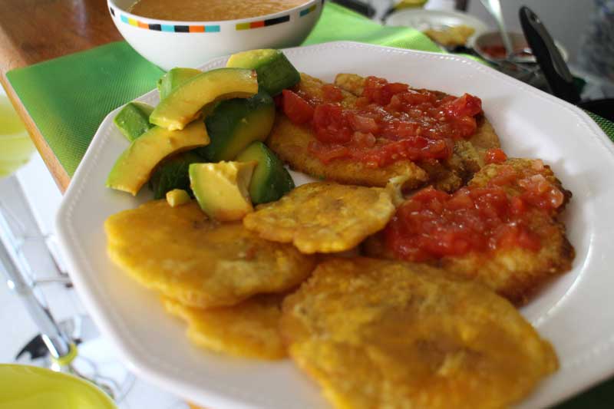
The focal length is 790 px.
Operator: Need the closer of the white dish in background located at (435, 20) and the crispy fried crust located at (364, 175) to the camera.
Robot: crispy fried crust
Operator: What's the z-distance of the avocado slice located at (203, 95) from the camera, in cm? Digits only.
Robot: 45.4
